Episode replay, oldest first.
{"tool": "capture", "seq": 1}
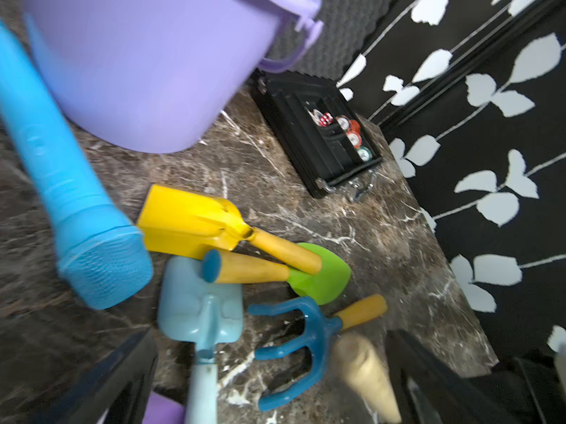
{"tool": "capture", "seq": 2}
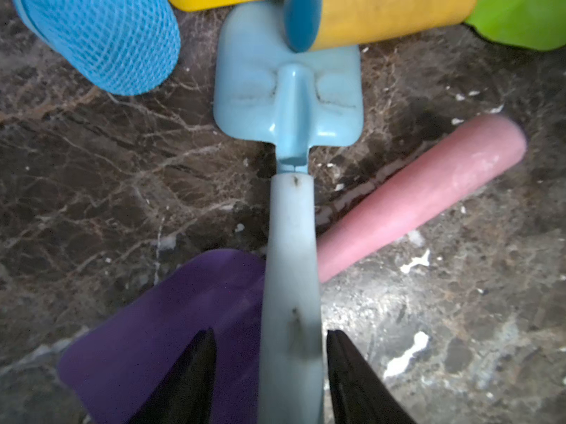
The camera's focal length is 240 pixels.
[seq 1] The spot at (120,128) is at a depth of 19.1 centimetres.
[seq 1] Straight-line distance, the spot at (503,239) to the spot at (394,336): 74.7 centimetres.
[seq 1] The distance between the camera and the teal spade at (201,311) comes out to 17.9 centimetres.
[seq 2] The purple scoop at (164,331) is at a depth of 9.9 centimetres.
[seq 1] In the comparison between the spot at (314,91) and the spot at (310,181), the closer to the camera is the spot at (310,181).
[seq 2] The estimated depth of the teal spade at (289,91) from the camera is 9.7 centimetres.
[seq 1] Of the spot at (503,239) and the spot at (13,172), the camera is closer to the spot at (13,172).
